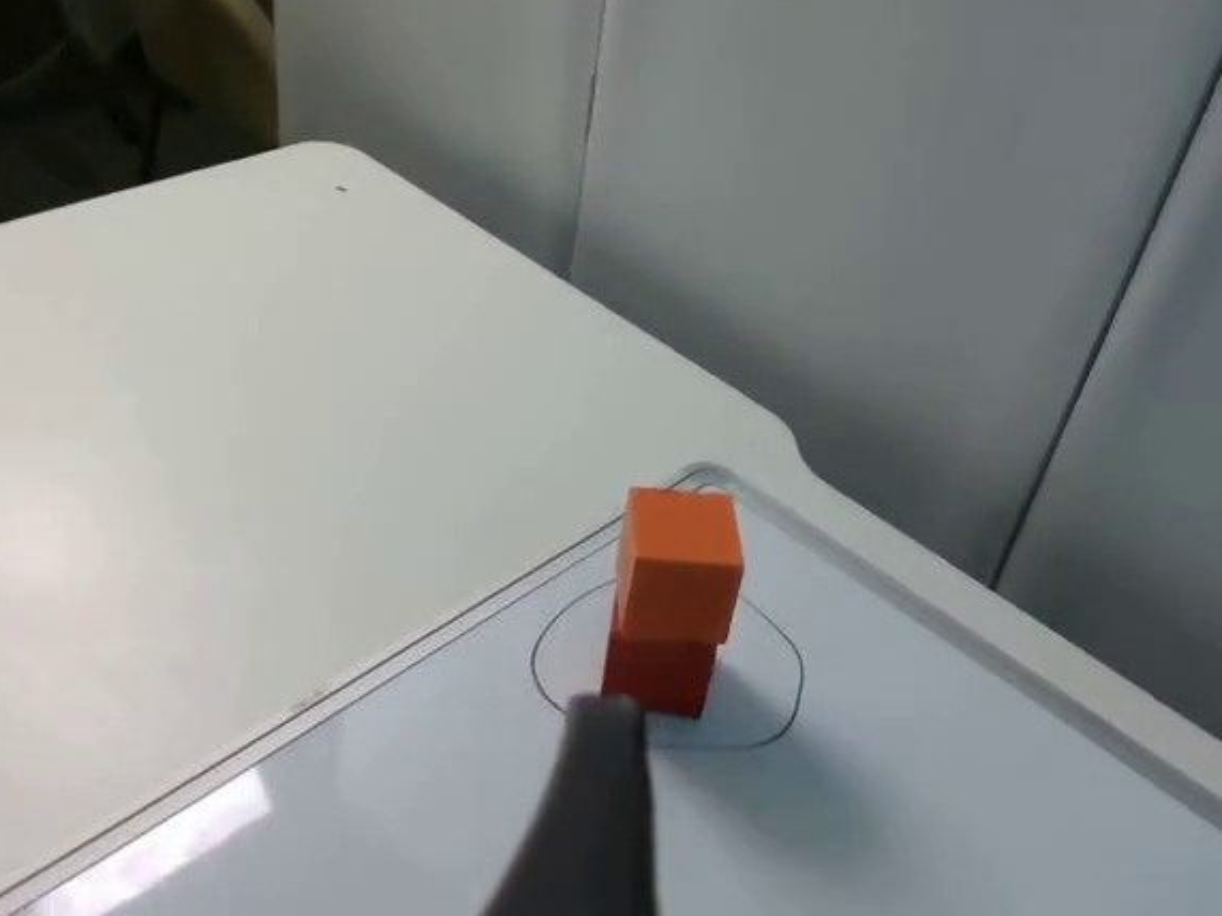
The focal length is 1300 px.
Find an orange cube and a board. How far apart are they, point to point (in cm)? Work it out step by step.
Orange cube: pixel (681, 542), depth ≈ 57.7 cm
Board: pixel (867, 767), depth ≈ 61.8 cm
Offset in the image plane ≈ 14.2 cm
Depth offset = 61.8 − 57.7 = 4.1 cm
Distance = √(offset in the image plane² + depth offset²) = √(14.2² + 4.1²) = 14.8 cm
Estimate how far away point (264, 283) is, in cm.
89.0
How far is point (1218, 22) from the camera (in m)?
0.598
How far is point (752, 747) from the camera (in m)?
0.619
